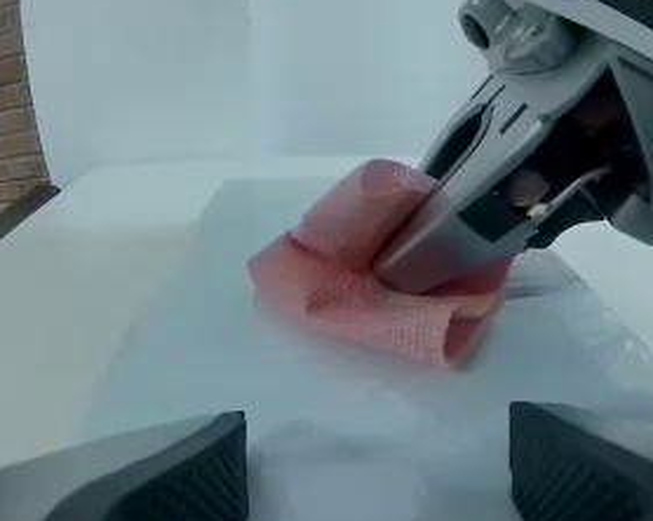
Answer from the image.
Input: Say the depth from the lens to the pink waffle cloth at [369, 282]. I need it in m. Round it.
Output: 0.15 meters
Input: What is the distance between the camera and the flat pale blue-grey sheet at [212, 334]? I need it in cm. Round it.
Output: 15 centimeters
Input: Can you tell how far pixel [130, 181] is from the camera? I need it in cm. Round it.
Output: 50 centimeters
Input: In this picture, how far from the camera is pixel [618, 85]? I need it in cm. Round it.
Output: 7 centimeters
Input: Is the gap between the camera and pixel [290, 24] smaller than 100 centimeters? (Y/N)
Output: Y
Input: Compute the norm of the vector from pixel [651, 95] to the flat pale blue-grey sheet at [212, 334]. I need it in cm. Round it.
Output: 18 centimeters
